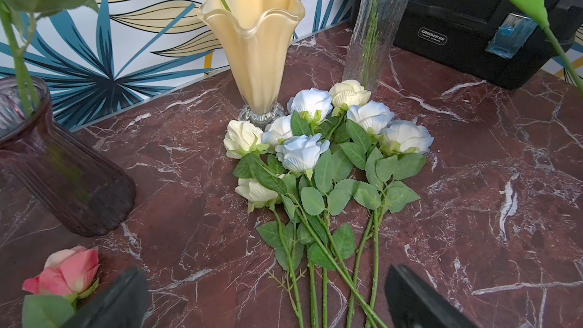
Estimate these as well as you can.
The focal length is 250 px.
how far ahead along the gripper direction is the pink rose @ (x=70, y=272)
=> Still 5.6 in.
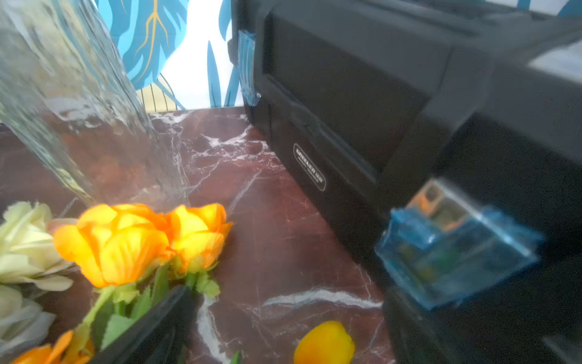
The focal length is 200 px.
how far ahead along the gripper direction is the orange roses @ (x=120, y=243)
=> Still 2.0 in.
